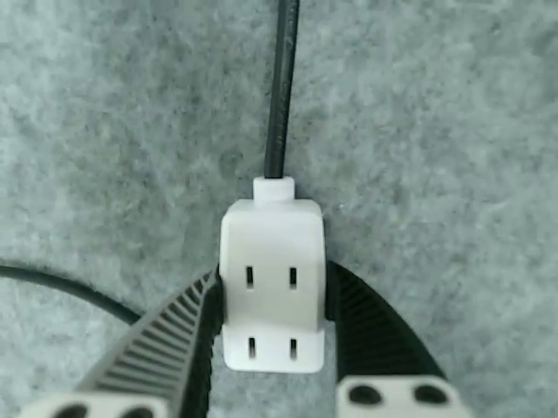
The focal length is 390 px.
point x=309, y=131 distance from lens (cm): 11.5
point x=335, y=49 compared to point x=44, y=222, nearer: point x=335, y=49
point x=220, y=174 depth estimate (cm): 12.3
lens-to-point x=343, y=245 distance (cm): 12.5
